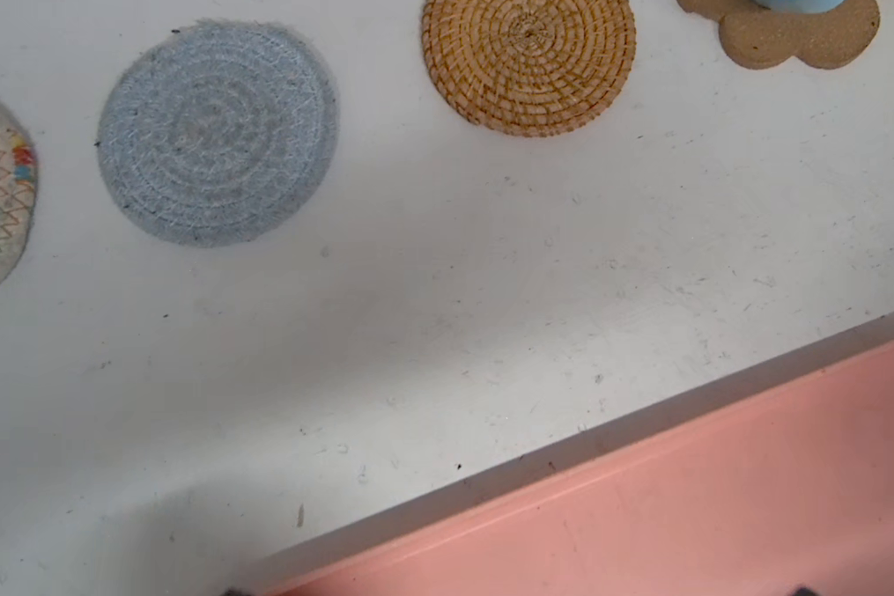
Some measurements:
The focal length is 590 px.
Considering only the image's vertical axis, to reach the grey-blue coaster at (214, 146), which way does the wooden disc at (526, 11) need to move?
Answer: down
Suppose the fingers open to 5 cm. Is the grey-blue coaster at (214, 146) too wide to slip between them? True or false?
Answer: True.
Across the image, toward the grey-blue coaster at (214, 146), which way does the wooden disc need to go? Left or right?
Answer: left
